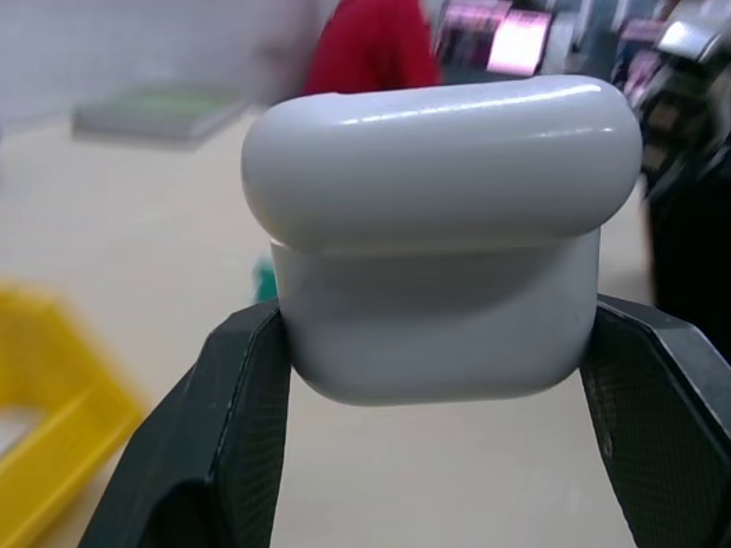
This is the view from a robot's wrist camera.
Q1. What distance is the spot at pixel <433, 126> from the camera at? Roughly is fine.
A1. It's roughly 7 centimetres from the lens.

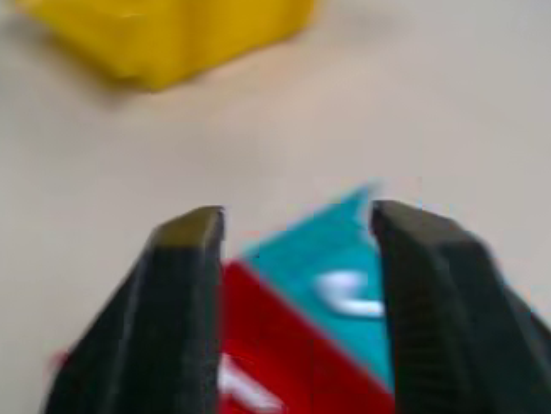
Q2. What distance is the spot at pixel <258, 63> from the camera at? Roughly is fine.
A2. It's roughly 44 centimetres from the lens.

